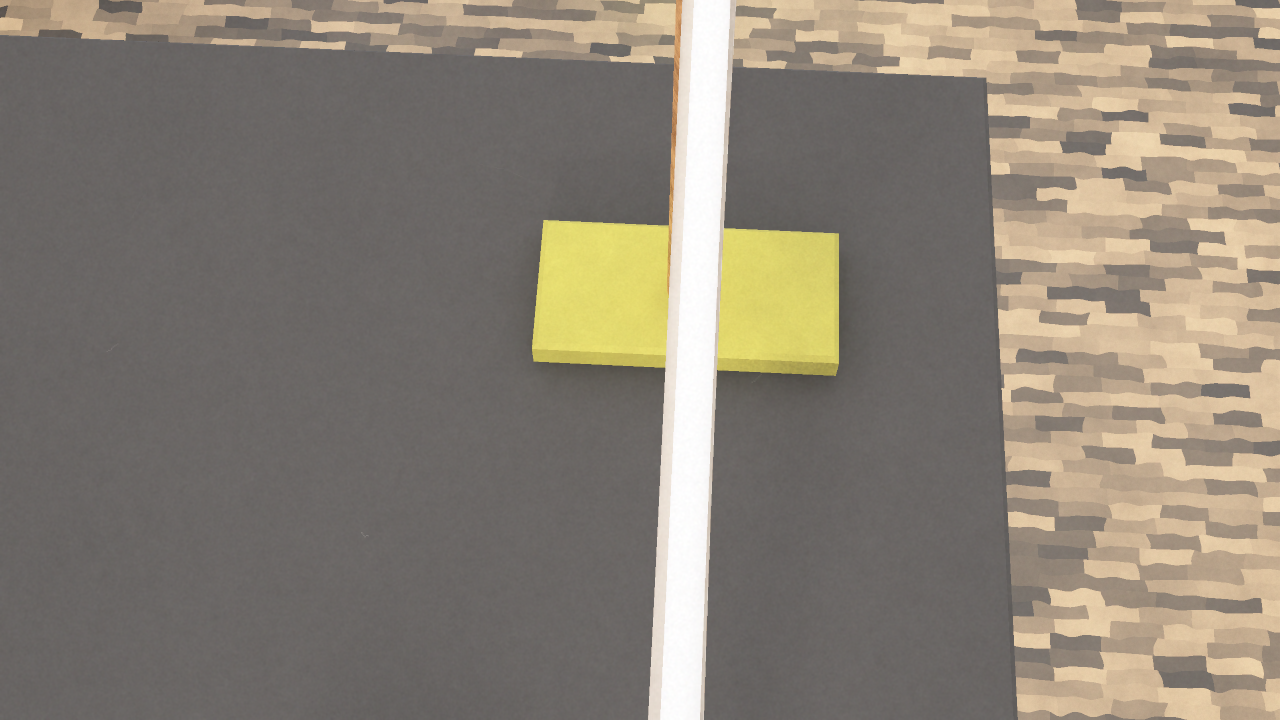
> Which sits further from the lens, point x=662, y=553 or point x=792, y=297?
point x=792, y=297
> What's the straight distance from point x=175, y=586 over to point x=817, y=353?
around 247 millimetres
> If I'm looking through this camera, how far away is point x=569, y=259?
around 604 millimetres
> At what distance from the camera does point x=693, y=470 appear?
around 267 millimetres
> Measure how far point x=569, y=259 and point x=662, y=553 are from each other.
around 288 millimetres
> How far off is point x=175, y=586 from whoever took this picture?
around 565 millimetres
